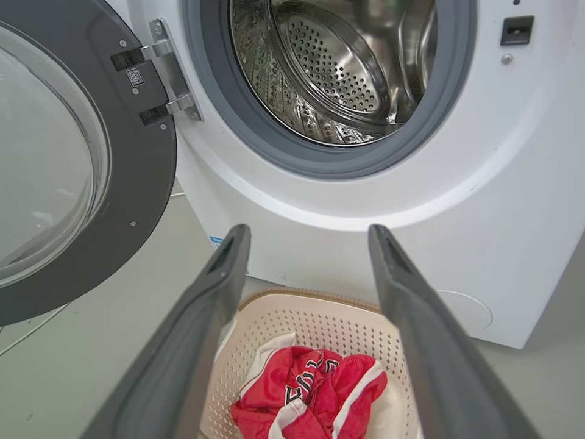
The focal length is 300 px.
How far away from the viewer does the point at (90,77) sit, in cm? Roughly 36.1 centimetres from the viewpoint.
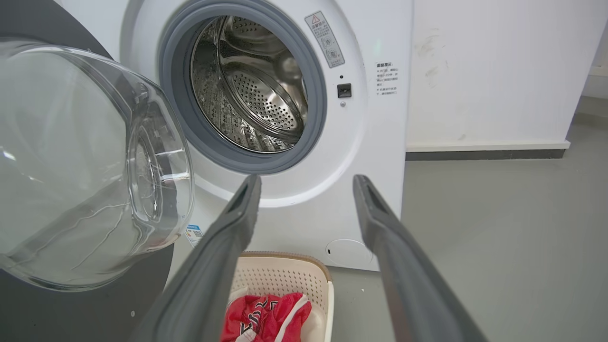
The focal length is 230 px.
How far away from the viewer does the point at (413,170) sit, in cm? Roughly 98.4 centimetres from the viewpoint.
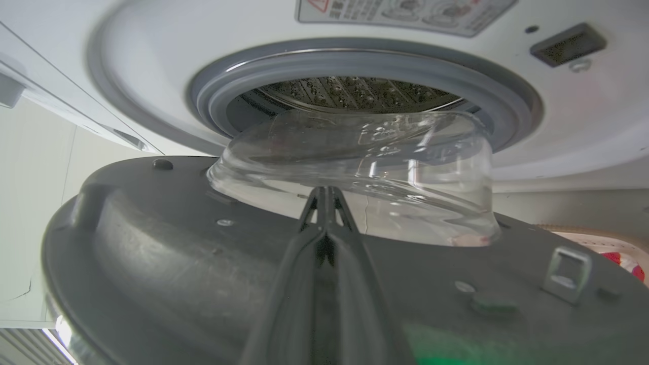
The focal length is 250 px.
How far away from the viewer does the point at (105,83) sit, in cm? Roughly 16.9 centimetres from the viewpoint.
